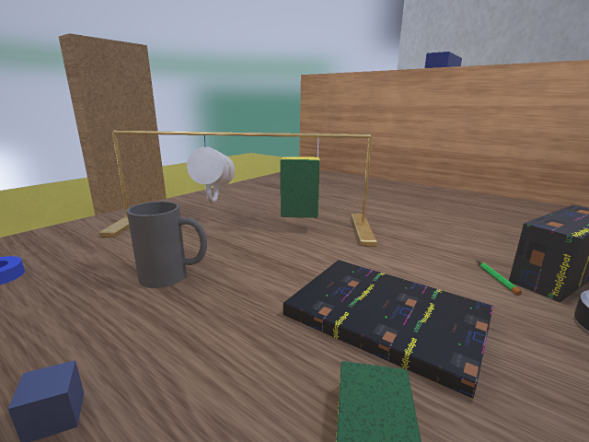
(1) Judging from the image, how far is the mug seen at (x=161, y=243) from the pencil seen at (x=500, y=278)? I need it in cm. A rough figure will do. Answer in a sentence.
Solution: Between the mug seen at (x=161, y=243) and the pencil seen at (x=500, y=278), the distance is 49cm.
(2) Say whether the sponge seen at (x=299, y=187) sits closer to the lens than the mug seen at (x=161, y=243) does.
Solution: no
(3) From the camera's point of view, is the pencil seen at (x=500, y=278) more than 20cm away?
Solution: yes
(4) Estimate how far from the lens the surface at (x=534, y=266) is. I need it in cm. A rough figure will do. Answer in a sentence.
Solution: Looking through the camera, the surface at (x=534, y=266) is about 45cm away.
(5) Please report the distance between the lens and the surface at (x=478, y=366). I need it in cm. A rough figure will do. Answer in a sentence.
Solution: The surface at (x=478, y=366) has a depth from the camera of 30cm.
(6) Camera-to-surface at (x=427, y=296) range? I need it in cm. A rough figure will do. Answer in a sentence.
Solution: The distance from the camera to the surface at (x=427, y=296) is 42cm.
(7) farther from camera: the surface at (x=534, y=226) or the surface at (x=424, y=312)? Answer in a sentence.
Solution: Ranking the surface at (x=534, y=226) and the surface at (x=424, y=312) by depth, the farther comes out as the surface at (x=534, y=226).
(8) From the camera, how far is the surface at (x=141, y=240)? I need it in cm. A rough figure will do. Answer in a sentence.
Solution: The estimated depth of the surface at (x=141, y=240) from the camera is 44cm.
